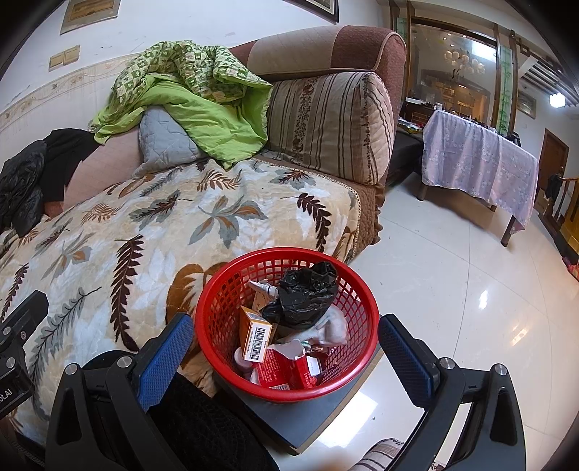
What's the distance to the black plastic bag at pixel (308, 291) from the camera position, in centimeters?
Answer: 26.4 centimeters.
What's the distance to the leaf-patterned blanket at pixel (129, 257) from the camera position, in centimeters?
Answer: 30.0 centimeters.
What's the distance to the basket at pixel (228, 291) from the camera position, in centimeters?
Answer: 28.6 centimeters.
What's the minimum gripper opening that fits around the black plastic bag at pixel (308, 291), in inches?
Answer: 2.7 inches.
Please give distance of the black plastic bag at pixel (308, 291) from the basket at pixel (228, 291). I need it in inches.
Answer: 4.2 inches.
